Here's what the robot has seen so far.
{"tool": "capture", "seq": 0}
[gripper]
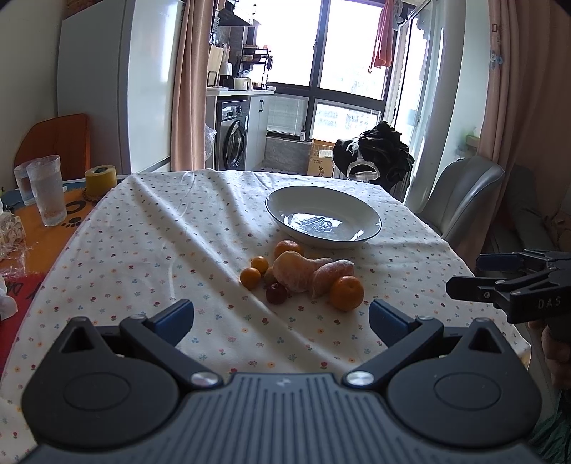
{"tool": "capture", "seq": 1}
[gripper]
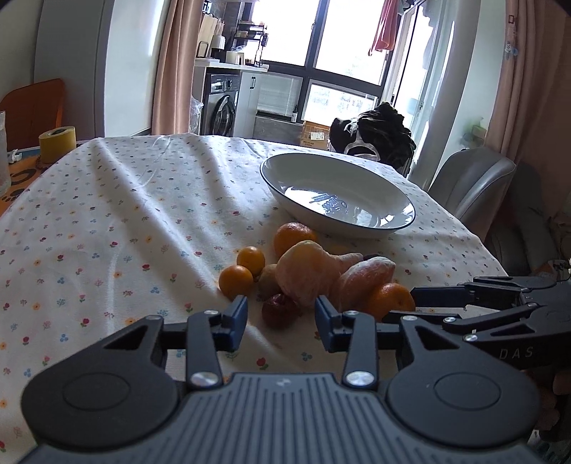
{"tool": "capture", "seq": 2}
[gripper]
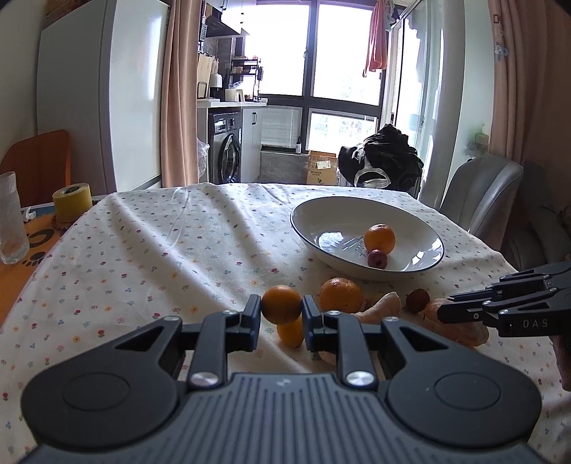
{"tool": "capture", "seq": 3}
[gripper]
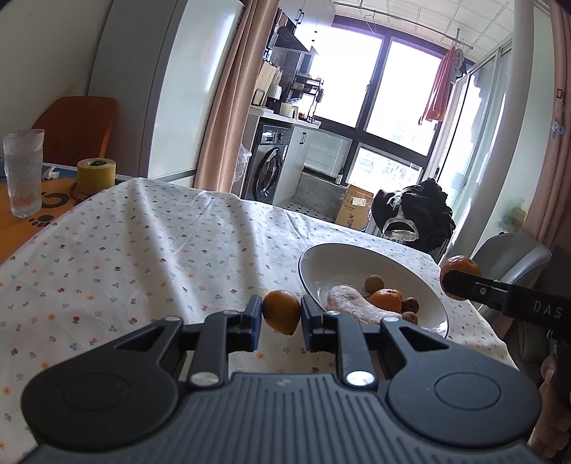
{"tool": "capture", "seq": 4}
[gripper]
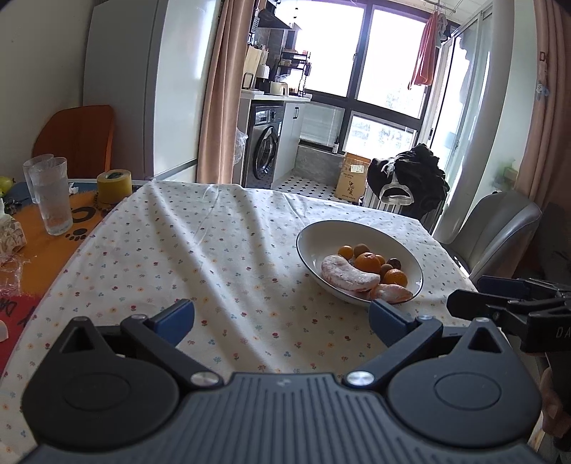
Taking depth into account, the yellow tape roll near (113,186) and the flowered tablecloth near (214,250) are 10.8 inches apart.
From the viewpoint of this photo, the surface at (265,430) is 1.7 inches away.
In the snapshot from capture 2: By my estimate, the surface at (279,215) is 16.7 inches from the camera.
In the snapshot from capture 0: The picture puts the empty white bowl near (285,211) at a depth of 19.2 inches.
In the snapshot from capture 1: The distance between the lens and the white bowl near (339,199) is 14.3 inches.
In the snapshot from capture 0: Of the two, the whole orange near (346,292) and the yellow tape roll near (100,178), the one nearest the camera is the whole orange.
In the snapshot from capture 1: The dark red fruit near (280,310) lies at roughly 6.9 inches from the camera.
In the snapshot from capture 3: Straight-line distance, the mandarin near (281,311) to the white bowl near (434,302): 11.1 inches.
